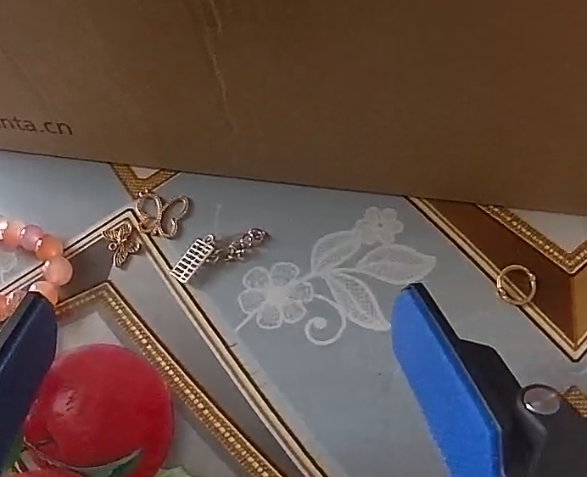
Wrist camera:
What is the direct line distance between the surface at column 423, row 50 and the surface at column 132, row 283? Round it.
Best guess: 11 cm.
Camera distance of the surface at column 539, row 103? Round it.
Close to 12 cm.
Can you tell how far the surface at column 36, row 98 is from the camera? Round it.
Approximately 16 cm.
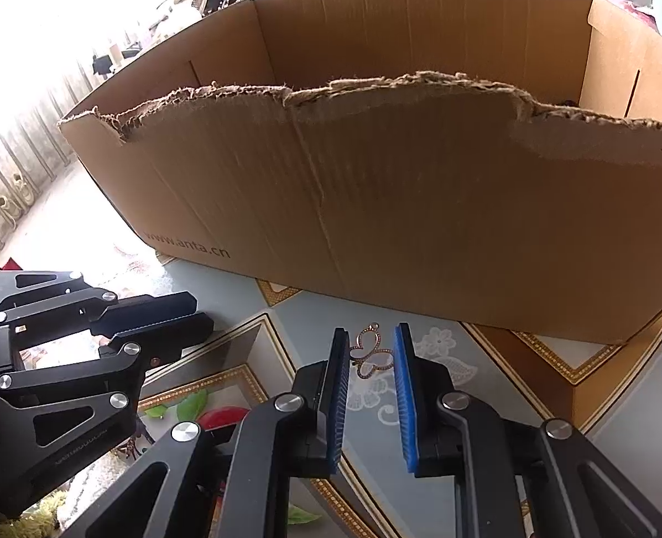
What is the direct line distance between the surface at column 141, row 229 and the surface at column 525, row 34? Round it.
Best guess: 31 cm.
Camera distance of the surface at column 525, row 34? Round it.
Close to 18 cm.
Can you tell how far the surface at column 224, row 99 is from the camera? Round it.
Approximately 8 cm.
